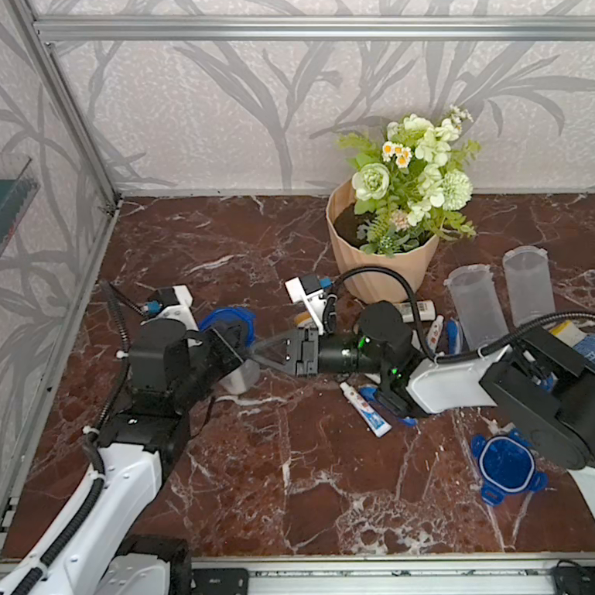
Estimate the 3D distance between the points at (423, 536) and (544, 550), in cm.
16.9
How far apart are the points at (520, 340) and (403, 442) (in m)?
0.373
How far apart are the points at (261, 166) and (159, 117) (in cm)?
22.6
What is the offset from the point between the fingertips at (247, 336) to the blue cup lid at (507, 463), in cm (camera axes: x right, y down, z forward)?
39.1, 19.5, 1.4
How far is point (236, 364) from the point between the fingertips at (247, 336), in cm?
11.0
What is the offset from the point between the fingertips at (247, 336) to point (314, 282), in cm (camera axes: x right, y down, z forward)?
10.2, -8.2, -3.0
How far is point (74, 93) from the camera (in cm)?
105.8
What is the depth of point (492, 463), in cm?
86.9
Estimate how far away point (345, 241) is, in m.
0.913
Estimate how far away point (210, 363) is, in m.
0.734
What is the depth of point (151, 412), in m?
0.650
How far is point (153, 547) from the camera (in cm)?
66.7
